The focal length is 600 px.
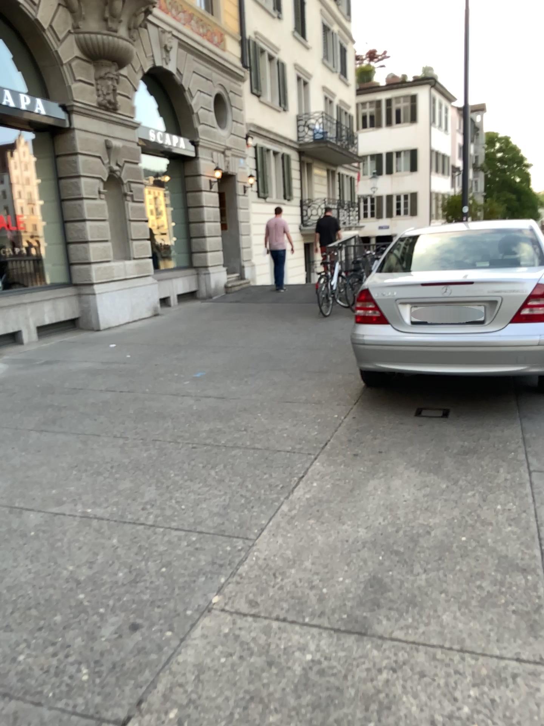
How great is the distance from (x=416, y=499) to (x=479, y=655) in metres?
1.19

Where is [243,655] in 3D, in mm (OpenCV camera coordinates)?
(-101, 1009, 2059)

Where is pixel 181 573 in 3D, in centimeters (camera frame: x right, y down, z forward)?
(-39, 91, 257)

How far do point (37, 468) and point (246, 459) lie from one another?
1.33m

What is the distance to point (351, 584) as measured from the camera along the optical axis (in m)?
2.43

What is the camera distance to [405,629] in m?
2.14

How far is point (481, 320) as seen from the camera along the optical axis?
4289 millimetres

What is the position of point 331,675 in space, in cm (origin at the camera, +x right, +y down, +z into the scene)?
(19, 102, 194)

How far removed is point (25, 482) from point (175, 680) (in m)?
2.05

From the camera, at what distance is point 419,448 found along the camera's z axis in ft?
12.8

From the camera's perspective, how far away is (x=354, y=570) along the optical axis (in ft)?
8.29

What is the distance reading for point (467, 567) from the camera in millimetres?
2508

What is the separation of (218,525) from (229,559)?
1.09 ft

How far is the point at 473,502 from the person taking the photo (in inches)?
122

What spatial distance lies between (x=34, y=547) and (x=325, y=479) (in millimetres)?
1588

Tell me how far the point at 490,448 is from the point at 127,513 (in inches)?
89.9

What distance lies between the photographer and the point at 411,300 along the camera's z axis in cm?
442

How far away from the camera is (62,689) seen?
195 cm
